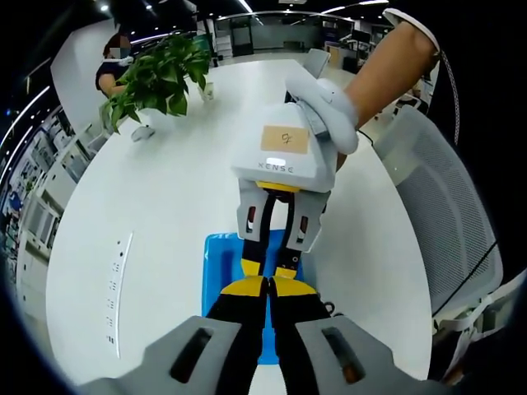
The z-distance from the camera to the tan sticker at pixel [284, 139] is 0.092 m.
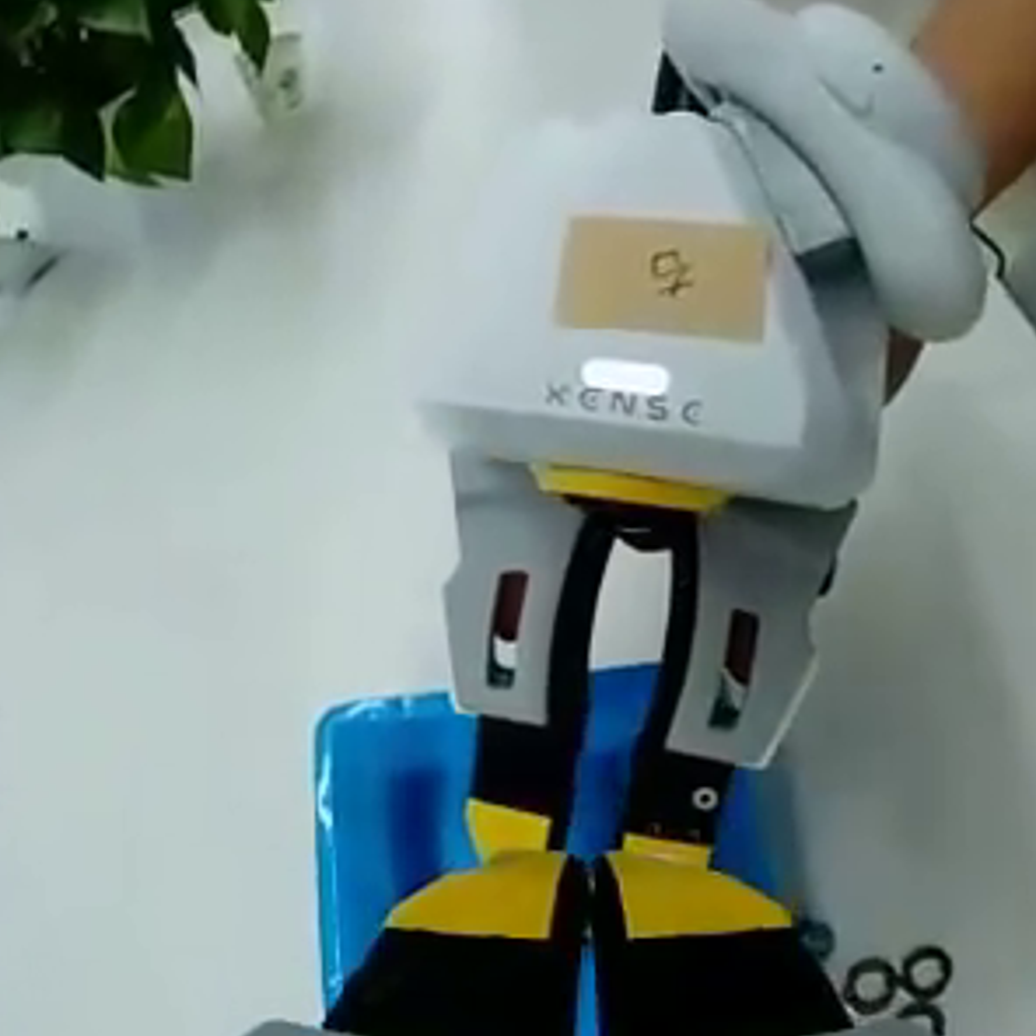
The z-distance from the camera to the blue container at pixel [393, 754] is 0.225 m.
